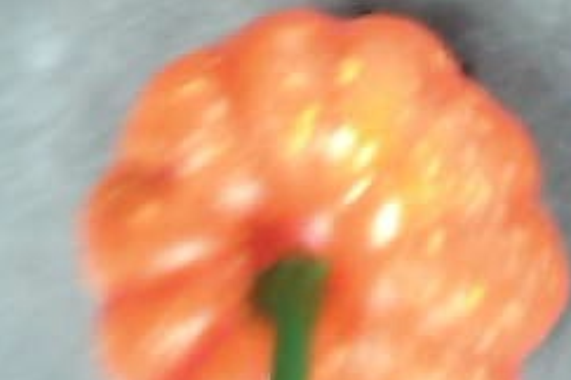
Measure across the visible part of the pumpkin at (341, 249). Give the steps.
True size ~ 7.8 cm
Edges: (100, 355), (539, 162)
Apparent size = sqrt((539 - 100)**2 + (355 - 162)**2) = 480 px
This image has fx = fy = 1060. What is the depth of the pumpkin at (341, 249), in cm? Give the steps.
Depth = focal length * true size / apparent size = 1060 * 7.8 / 480 = 17.2 cm
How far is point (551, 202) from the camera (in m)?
0.212
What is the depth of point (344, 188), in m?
0.166
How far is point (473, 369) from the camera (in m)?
0.163
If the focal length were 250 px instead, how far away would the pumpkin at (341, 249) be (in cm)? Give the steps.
Depth = focal length * true size / apparent size = 250 * 7.8 / 480 = 4.1 cm
